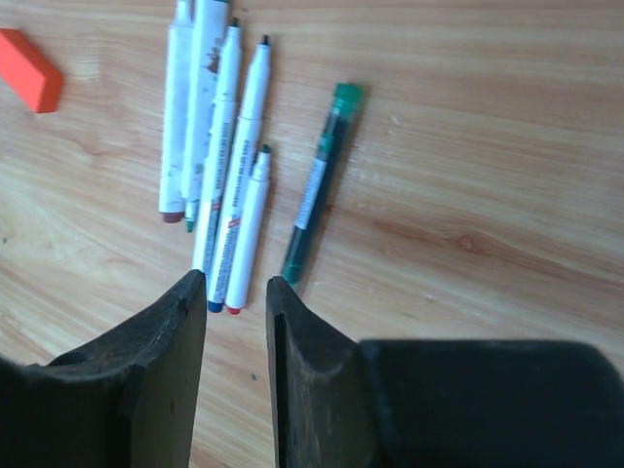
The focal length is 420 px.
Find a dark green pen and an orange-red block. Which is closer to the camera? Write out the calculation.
Dark green pen: at (320, 185), depth ≈ 16.6 cm
Orange-red block: at (27, 68), depth ≈ 23.5 cm
Depths: 16.6 < 23.5
Closer to the camera: dark green pen
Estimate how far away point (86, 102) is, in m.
0.237
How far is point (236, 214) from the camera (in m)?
0.192
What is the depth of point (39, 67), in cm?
23.4
